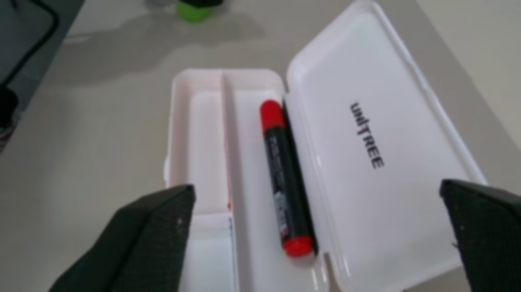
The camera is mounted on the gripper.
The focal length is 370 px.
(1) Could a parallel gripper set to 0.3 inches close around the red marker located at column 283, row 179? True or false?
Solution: False
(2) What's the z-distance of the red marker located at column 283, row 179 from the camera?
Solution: The z-distance from the camera to the red marker located at column 283, row 179 is 9 inches.
